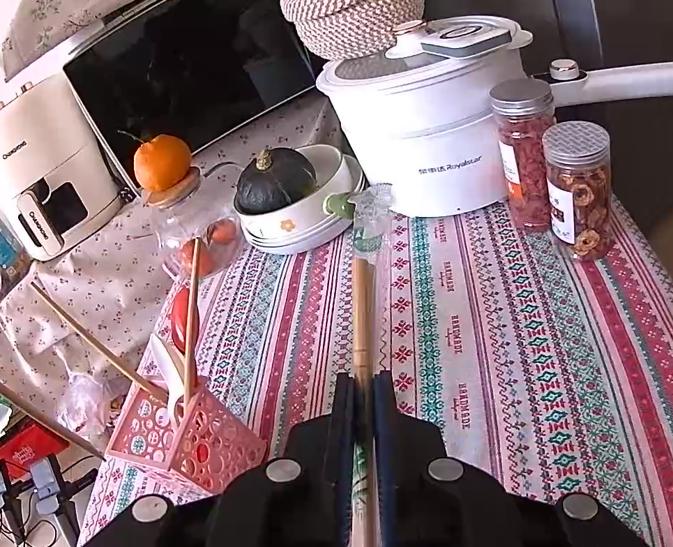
Q1. Which is closer to where the photo was taken from, pixel (x=602, y=152) or pixel (x=232, y=48)? Answer in a sentence.
A1. From the camera's viewpoint, the closer of pixel (x=602, y=152) and pixel (x=232, y=48) is pixel (x=602, y=152).

Q2. Please give distance of pixel (x=602, y=152) from pixel (x=146, y=135). A rough figure will do. Answer in a sentence.
A2. The Euclidean distance from pixel (x=602, y=152) to pixel (x=146, y=135) measures 0.60 m.

Q3. Estimate the camera's range to pixel (x=425, y=77). A rough figure will do. Answer in a sentence.
A3. Seen from the camera, pixel (x=425, y=77) lies at a depth of 0.34 m.

Q4. Give the 3D distance separating pixel (x=458, y=339) and pixel (x=232, y=48). A rough figure will do. Answer in a sentence.
A4. Measured point to point, pixel (x=458, y=339) and pixel (x=232, y=48) are 0.53 m apart.

Q5. please estimate depth for pixel (x=146, y=135)
A rough figure will do. Answer in a sentence.
A5. The picture puts pixel (x=146, y=135) at a depth of 0.59 m.

Q6. What depth would a depth sensor at the camera report for pixel (x=338, y=153)? A rough figure will do. Answer in a sentence.
A6. The camera is separated from pixel (x=338, y=153) by 0.52 m.

Q7. Find the distance between pixel (x=458, y=339) and the camera. A rough figure will do. Answer in a sentence.
A7. The camera is separated from pixel (x=458, y=339) by 0.36 m.

